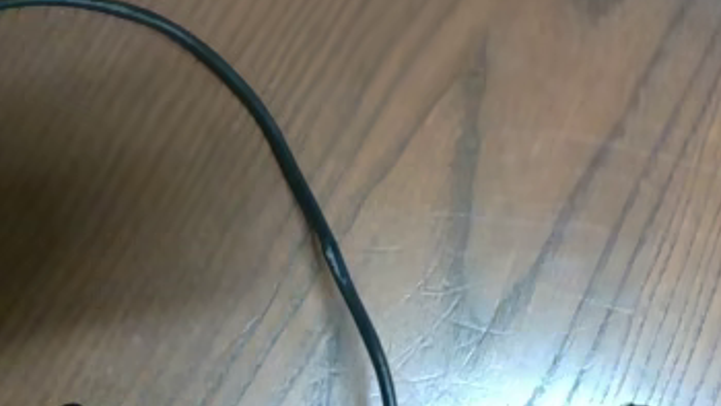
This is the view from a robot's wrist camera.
**Question:** Camera distance of the spot at (551, 170)?
**Answer:** around 24.9 cm

**Question:** Give me the range from the camera to the spot at (357, 246).
**Answer:** around 22.8 cm

**Question:** How much is the distance from the spot at (314, 301) to the spot at (209, 382)?
**Answer:** around 4.2 cm

**Question:** I'd like the distance from the camera to the spot at (314, 301).
**Answer:** around 22.3 cm

